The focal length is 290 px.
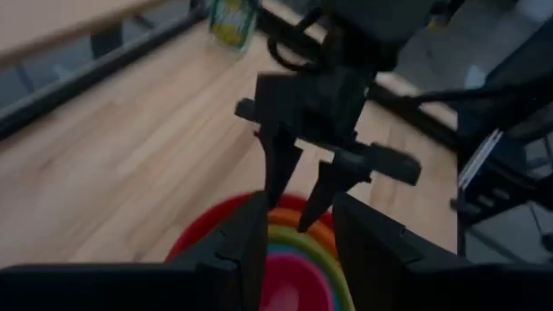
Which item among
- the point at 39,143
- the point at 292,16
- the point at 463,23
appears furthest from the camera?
the point at 463,23

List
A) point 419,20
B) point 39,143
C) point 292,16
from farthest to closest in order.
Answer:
point 292,16 → point 39,143 → point 419,20

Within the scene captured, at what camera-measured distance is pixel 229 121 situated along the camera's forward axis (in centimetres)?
54.3

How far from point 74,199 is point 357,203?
0.41 metres

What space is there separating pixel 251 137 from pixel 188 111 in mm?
122

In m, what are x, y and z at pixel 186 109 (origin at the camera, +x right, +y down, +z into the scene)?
(-0.163, -0.083, 0.525)

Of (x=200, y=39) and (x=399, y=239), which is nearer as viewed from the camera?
(x=399, y=239)

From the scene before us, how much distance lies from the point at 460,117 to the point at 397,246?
0.89 metres

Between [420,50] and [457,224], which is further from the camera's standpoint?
[420,50]

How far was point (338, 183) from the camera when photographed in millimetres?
244

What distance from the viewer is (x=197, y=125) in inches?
20.21

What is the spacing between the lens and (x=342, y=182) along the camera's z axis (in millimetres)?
241

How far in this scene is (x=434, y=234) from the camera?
560 mm

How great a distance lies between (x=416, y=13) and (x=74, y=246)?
42.1 centimetres

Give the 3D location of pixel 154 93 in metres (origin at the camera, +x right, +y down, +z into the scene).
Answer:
(-0.217, -0.111, 0.520)

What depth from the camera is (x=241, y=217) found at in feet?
0.27

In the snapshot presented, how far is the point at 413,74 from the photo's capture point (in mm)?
2660

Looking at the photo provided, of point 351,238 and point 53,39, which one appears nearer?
point 351,238

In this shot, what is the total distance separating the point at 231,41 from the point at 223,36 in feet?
0.06

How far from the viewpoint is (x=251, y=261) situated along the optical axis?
7.0cm

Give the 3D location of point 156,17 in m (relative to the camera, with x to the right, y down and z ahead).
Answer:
(-0.259, -0.298, 0.628)

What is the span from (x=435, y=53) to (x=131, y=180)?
3.46 metres

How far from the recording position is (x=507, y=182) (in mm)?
657
